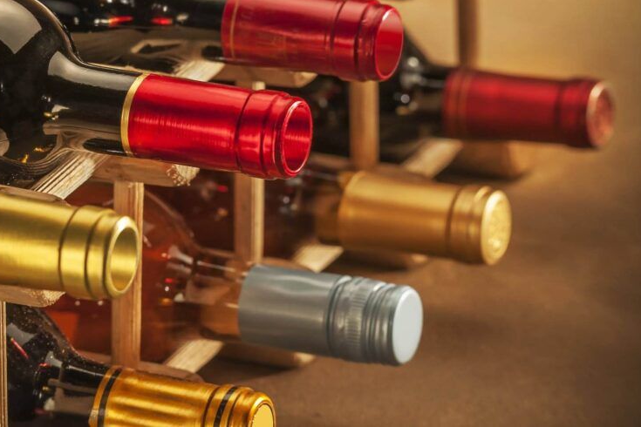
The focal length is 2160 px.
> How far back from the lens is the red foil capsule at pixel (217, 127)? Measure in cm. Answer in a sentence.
The camera is separated from the red foil capsule at pixel (217, 127) by 64.6 cm.
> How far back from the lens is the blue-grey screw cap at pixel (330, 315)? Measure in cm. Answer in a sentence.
The camera is separated from the blue-grey screw cap at pixel (330, 315) by 74.0 cm.
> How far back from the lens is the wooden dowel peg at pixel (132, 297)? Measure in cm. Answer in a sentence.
The camera is separated from the wooden dowel peg at pixel (132, 297) by 74.9 cm.
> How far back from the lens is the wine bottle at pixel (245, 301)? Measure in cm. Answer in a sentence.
The camera is separated from the wine bottle at pixel (245, 301) by 76.2 cm.
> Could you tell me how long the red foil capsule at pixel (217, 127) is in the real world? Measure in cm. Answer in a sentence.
At full length, the red foil capsule at pixel (217, 127) measures close to 5.6 cm.
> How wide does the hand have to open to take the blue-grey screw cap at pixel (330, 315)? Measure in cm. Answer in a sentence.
From the image, the width of the blue-grey screw cap at pixel (330, 315) is estimated at 2.8 cm.
